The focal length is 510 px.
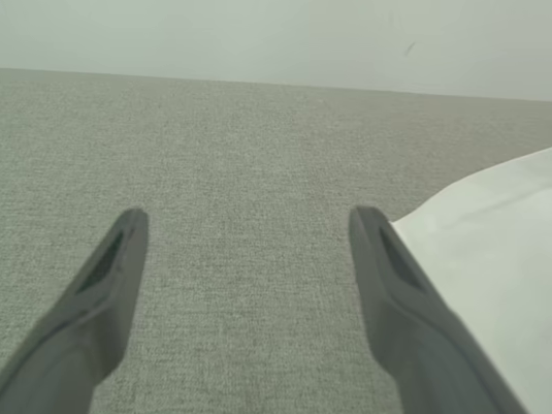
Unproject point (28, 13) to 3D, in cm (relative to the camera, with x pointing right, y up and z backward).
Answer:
(-29.6, 23.2, -57.2)

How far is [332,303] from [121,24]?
495 mm

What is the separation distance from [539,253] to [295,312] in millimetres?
103

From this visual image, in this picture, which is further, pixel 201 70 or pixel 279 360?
pixel 201 70

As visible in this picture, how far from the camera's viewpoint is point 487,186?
0.731 ft

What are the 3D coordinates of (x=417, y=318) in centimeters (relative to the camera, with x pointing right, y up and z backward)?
(2.2, -1.7, -7.8)

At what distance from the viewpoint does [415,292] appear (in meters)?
0.083

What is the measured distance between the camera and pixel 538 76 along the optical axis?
2.254 feet

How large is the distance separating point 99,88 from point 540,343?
1.212 ft

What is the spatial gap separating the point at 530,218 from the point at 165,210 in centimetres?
17.7

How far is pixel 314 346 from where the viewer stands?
8.45 inches

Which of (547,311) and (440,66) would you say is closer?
(547,311)

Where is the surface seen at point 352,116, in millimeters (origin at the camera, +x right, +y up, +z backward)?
(61, 74, -410)

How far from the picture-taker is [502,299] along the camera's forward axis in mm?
196

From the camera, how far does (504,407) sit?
2.56 inches

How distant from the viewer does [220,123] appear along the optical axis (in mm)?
368

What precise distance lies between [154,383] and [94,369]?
0.403 ft

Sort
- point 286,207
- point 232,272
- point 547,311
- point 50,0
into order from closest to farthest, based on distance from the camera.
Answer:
point 547,311 → point 232,272 → point 286,207 → point 50,0

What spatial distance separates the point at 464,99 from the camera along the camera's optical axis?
0.480m

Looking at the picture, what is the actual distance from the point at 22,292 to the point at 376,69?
550 mm

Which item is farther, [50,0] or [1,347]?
[50,0]

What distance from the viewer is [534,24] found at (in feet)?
2.122

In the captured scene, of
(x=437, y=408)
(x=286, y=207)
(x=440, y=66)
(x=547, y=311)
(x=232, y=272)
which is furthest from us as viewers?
(x=440, y=66)
